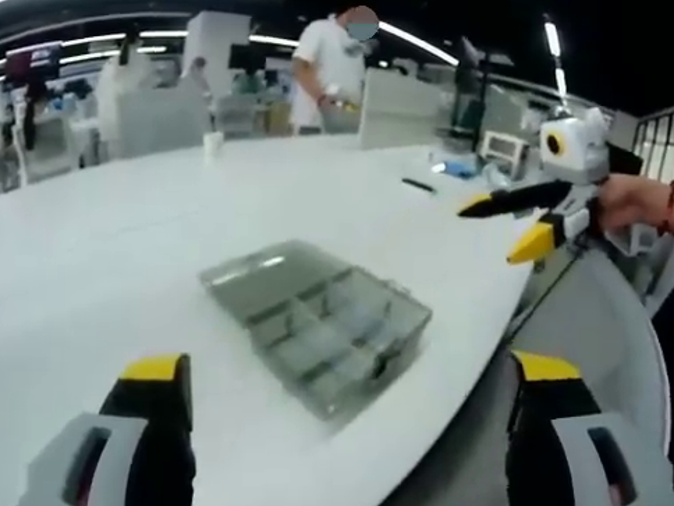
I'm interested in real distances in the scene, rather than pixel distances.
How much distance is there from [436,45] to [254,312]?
5668 mm

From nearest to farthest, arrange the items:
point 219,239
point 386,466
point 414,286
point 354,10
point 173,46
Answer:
point 386,466 → point 414,286 → point 219,239 → point 354,10 → point 173,46

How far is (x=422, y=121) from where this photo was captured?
1.485m

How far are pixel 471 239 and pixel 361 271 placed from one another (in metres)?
0.336

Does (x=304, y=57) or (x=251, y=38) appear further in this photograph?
(x=251, y=38)

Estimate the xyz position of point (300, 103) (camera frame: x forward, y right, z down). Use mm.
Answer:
(1556, -219, -858)

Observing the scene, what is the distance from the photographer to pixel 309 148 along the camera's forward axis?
1148 millimetres

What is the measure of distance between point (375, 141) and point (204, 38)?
15.027 ft

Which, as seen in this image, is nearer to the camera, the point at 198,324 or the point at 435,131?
the point at 198,324

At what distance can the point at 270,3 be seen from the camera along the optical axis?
370.3cm

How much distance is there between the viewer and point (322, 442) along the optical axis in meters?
0.217

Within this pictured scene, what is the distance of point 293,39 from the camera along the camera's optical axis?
423.3 centimetres

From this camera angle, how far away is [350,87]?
60.12 inches

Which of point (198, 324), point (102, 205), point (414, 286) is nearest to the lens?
point (198, 324)

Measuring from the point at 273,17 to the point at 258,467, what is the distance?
5.764 meters

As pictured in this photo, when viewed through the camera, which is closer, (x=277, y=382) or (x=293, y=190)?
(x=277, y=382)

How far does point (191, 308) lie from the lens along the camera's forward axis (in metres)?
0.332

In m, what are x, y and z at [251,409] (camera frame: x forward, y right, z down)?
(0.236, -0.078, 0.143)

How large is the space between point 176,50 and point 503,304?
5.921 meters

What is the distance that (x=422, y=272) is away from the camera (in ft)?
1.505

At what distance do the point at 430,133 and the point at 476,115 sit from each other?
53.9cm

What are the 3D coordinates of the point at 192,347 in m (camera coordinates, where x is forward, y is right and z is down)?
(0.283, -0.156, 0.104)

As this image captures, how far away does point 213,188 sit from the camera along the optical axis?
26.44 inches
